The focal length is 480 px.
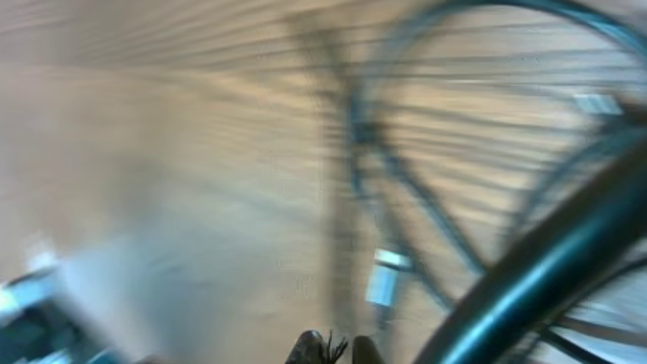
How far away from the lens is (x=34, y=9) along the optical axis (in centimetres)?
46.2

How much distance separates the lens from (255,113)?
0.256 metres

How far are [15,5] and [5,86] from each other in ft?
0.654

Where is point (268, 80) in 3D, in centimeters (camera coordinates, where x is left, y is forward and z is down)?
(2.7, 24.0, -5.0)

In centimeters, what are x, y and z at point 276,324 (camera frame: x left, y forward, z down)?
(3.1, 32.4, 9.6)

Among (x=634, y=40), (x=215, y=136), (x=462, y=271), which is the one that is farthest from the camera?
(x=215, y=136)

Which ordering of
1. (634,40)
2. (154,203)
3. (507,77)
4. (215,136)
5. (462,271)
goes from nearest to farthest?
(634,40)
(507,77)
(462,271)
(215,136)
(154,203)

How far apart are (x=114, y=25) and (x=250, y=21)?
0.531ft

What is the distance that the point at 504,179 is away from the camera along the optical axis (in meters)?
0.163

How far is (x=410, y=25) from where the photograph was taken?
17.0cm

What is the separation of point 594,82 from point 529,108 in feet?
0.068

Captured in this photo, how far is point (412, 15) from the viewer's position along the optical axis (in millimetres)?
168

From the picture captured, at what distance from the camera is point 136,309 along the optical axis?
0.562m

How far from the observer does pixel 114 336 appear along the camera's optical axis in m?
0.698

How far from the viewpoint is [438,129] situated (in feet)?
0.578

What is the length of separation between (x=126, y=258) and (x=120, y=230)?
0.125 ft

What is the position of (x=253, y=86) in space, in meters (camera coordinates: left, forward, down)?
(0.035, 0.250, -0.049)

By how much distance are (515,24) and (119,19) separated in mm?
287

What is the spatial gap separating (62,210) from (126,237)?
0.720ft

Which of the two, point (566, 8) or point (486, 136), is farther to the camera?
point (486, 136)

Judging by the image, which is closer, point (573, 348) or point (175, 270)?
point (573, 348)

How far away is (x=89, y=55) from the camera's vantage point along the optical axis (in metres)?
0.399

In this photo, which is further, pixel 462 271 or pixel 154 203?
pixel 154 203
